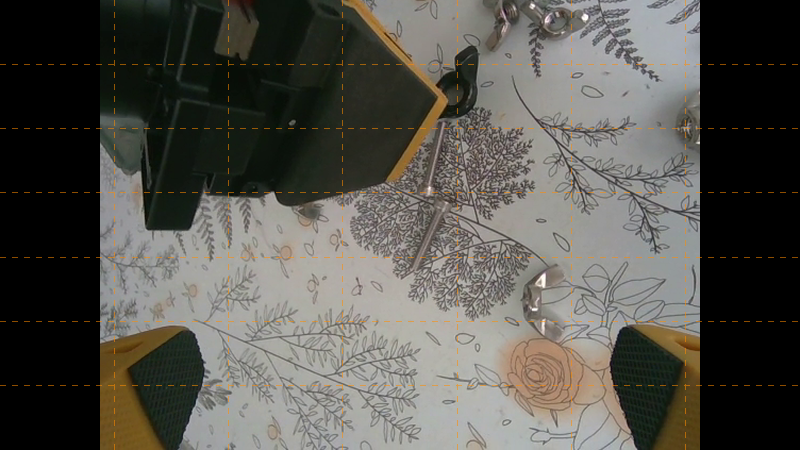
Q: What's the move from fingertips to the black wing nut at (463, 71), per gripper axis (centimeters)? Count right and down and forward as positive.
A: 2.4, -4.0, 11.1
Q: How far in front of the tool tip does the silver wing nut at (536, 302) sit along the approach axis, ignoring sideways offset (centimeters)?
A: 5.1
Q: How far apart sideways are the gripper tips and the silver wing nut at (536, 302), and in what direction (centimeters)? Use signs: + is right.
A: 4.8
